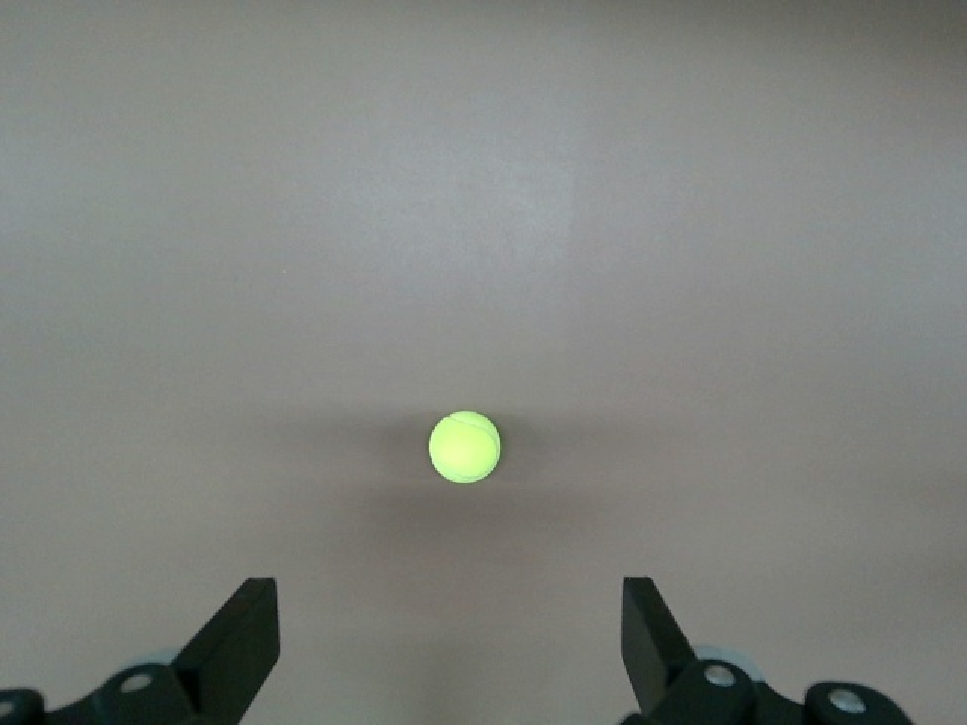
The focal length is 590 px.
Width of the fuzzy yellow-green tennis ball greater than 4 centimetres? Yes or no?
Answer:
Yes
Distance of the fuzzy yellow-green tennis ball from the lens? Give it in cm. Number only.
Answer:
50
